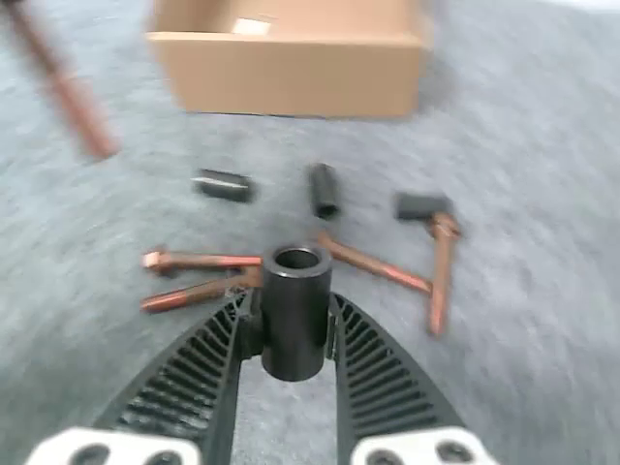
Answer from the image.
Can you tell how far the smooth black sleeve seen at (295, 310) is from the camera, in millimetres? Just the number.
119
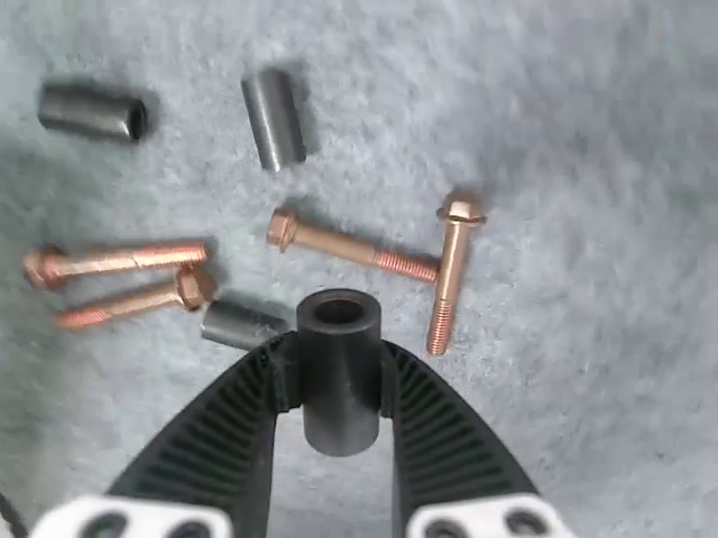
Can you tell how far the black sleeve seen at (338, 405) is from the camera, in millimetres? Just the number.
120
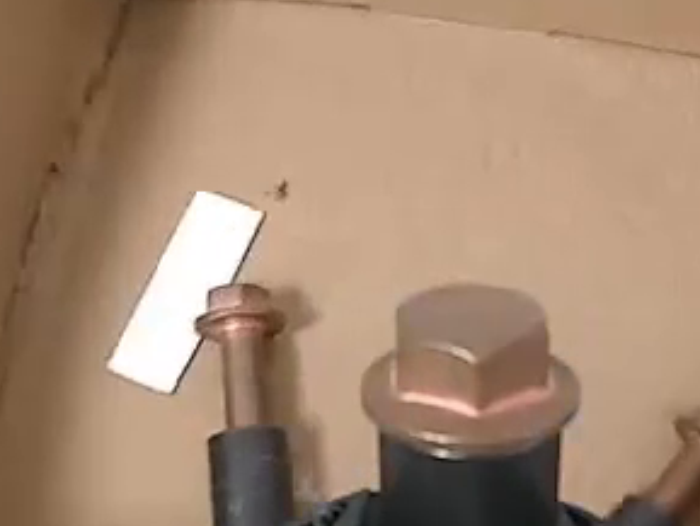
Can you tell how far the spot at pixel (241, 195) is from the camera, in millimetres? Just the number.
289
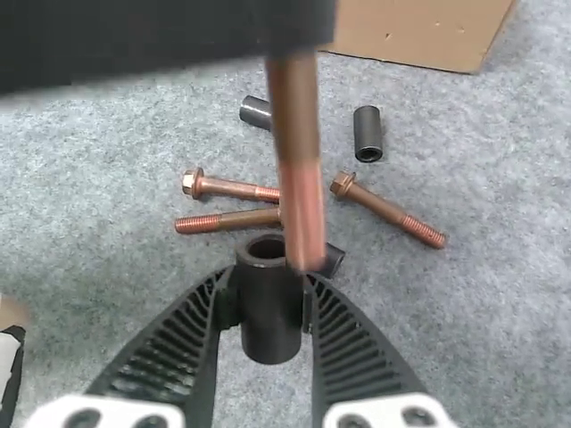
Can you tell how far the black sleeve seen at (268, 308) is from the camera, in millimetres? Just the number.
117
